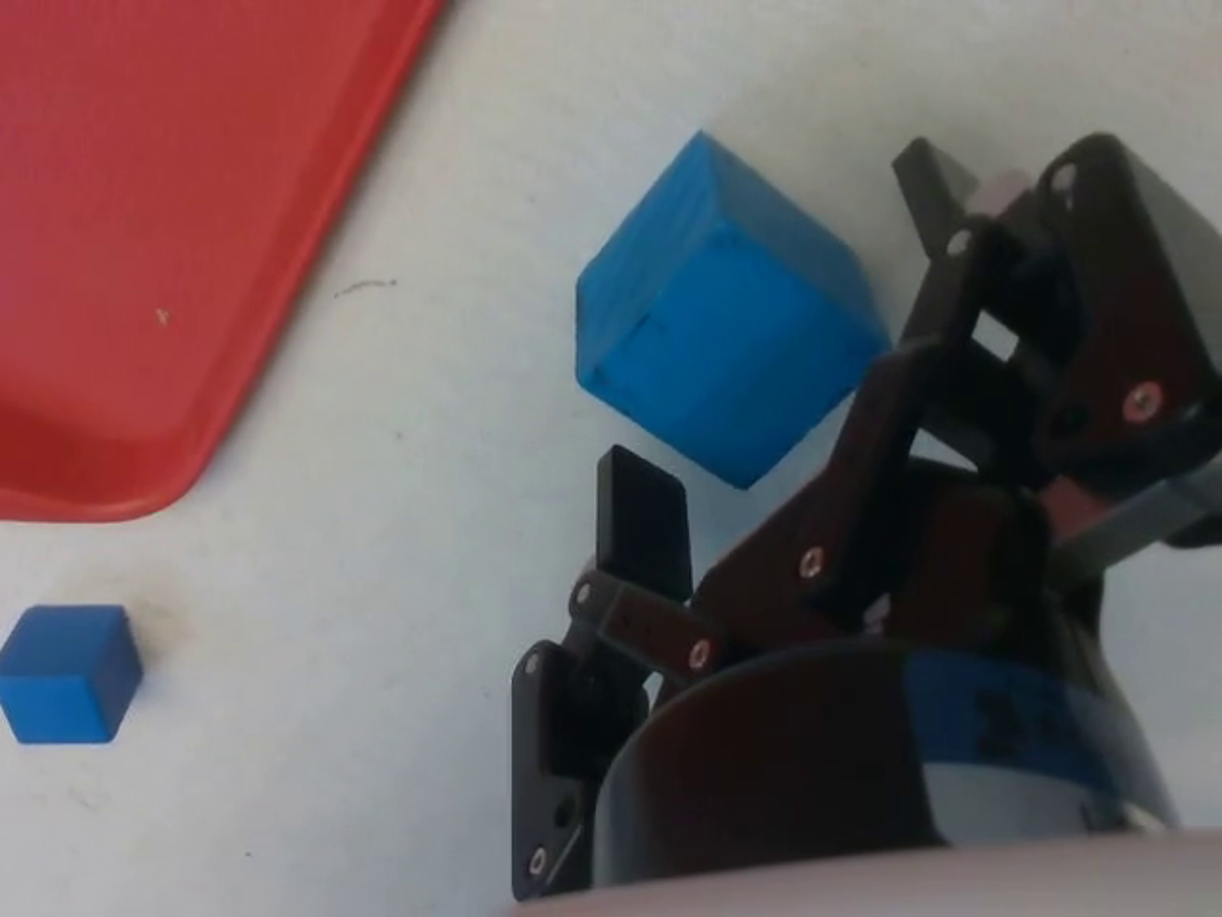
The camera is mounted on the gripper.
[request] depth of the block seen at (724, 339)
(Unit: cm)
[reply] The depth is 23.9 cm.
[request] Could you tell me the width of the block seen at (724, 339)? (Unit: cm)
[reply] That'd be about 6.6 cm.
